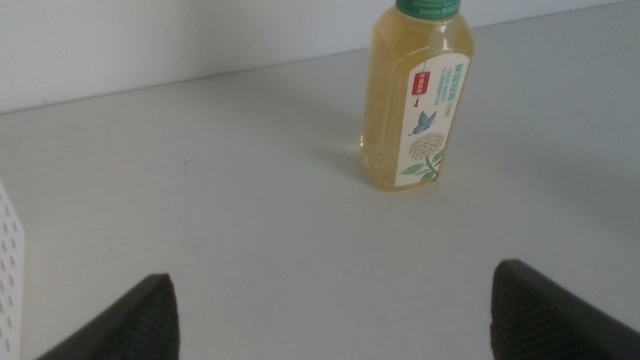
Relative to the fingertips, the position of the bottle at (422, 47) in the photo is higher.
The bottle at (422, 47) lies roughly 24 centimeters from the fingertips.
